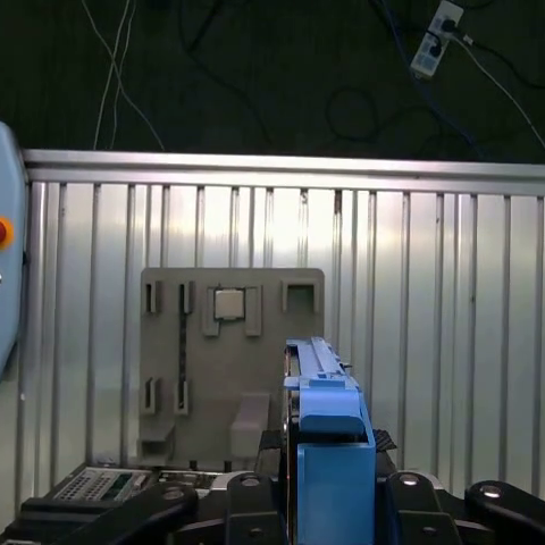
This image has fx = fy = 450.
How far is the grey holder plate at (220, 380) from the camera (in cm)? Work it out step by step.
True size ≈ 21.8 cm
Edge pixels: (231, 268), (231, 461)
Size in pixels = 461 − 268 = 193 px
Distance from the camera = focal length × true size / size in pixels = 450 × 21.8 / 193 = 50.8 cm
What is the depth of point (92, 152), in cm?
52.0
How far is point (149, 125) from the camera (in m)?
1.351
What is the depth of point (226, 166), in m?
0.523
